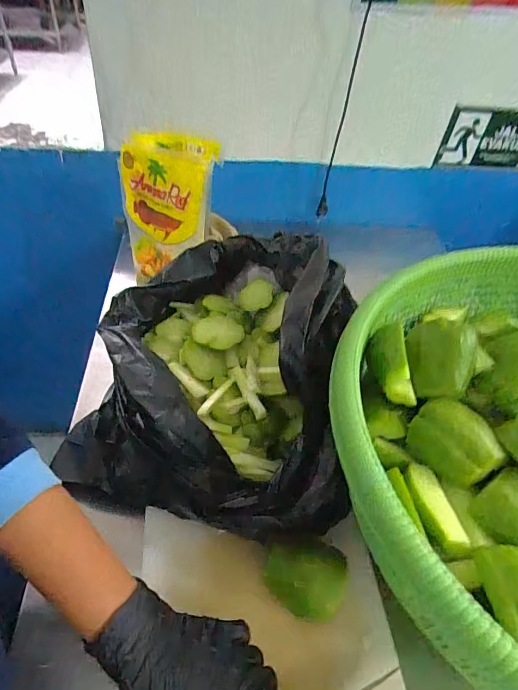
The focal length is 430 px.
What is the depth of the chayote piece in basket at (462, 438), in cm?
34.9
